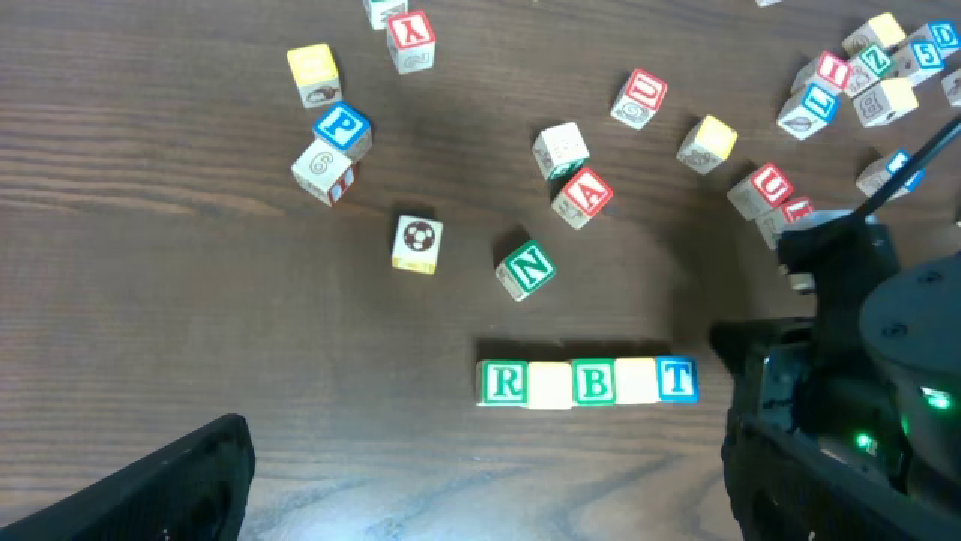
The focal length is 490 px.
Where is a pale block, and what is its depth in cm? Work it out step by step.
Pixel: (412, 39)
Edge pixels: (390, 47), (435, 36)
Size in pixels = √((435 − 390)² + (47 − 36)²) = 46 px
Physical size ≈ 3.5 cm
Depth = focal length × physical size / size in pixels = 490 × 3.5 / 46 = 37.3 cm
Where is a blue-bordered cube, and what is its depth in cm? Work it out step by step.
Pixel: (341, 126)
Edge pixels: (324, 114), (368, 148)
Size in pixels = √((368 − 324)² + (148 − 114)²) = 56 px
Physical size ≈ 3.7 cm
Depth = focal length × physical size / size in pixels = 490 × 3.7 / 56 = 32.4 cm
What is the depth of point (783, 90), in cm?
45.2
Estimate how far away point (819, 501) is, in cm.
6.7
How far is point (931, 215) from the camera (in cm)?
44.5
